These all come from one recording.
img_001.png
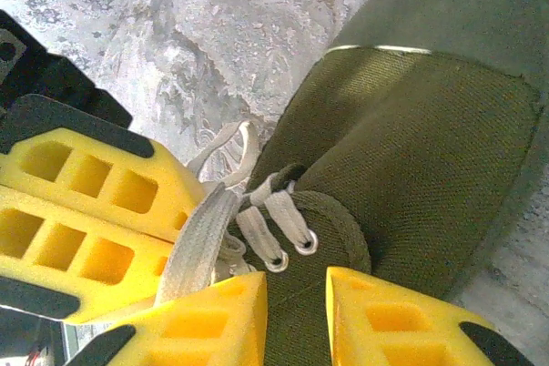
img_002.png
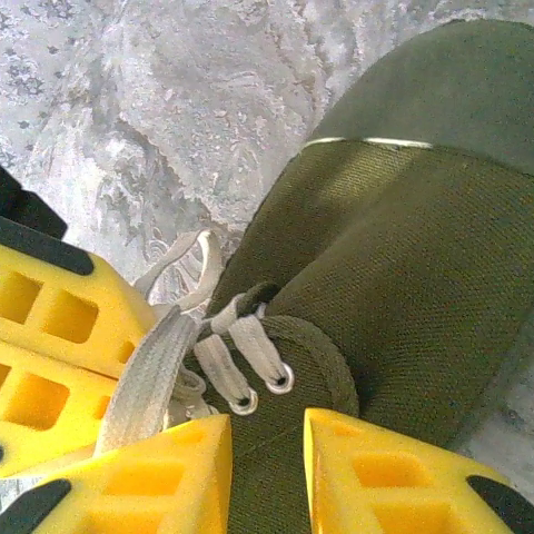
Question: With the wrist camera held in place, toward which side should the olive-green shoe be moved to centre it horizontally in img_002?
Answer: Left

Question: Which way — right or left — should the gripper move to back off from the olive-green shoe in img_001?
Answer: Left

